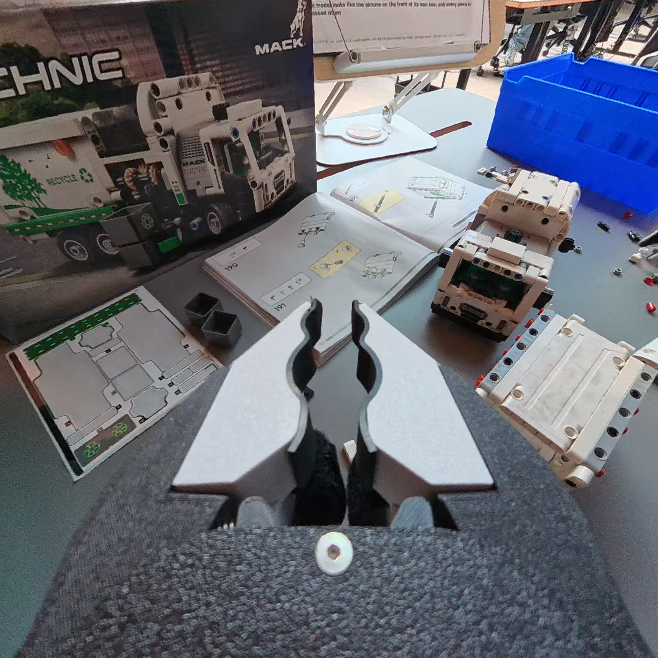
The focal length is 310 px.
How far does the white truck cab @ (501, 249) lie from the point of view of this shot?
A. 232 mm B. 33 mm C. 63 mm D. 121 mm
A. 232 mm
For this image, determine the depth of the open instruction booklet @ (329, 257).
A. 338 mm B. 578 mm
A. 338 mm
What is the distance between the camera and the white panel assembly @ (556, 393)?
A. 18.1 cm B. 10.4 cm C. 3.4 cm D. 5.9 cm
A. 18.1 cm
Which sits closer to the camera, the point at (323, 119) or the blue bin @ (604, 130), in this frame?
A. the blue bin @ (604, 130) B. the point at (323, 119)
A. the blue bin @ (604, 130)
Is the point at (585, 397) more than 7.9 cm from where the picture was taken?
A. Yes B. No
A. Yes
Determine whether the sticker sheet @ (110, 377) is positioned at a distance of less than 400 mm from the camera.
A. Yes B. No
A. Yes
